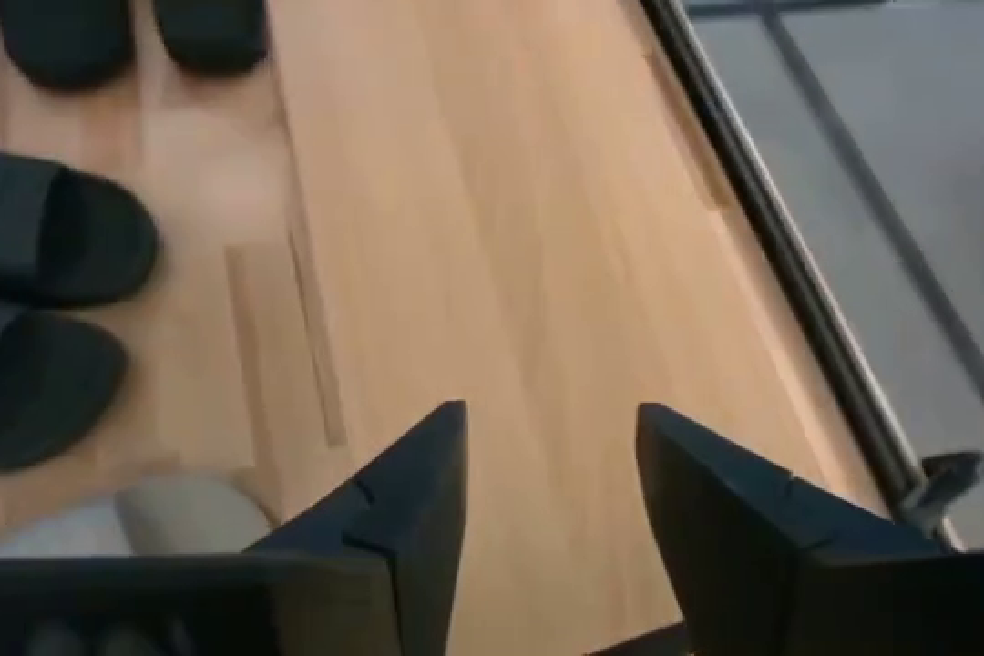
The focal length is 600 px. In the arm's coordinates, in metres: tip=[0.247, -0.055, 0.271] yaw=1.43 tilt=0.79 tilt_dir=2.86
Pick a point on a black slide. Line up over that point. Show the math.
Black slide: pixel (42, 230)
Where the gripper would land: (462, 543)
Gap right in the image ~ -0.264 m
Gap up in the image ~ 0.170 m
Image right, in the arm's axes = (cos(yaw), sin(yaw)) = (cos(1.43), sin(1.43)) = (0.140, 0.990)
Image up, in the arm's axes = (-sin(yaw), cos(yaw)) = (-0.990, 0.140)
Move = gap right * image right + gap up * image up = -0.264 * (0.140, 0.990) + 0.170 * (-0.990, 0.140) = (-0.205, -0.238) m
New position = tip + move = (0.247, -0.055) + (-0.205, -0.238) = (0.042, -0.293) m
Length of the move = sqrt((-0.205)**2 + (-0.238)**2) = 0.314 m
Lined up before the move (within 0.02 m)? 0.314 >= 0.02, so no
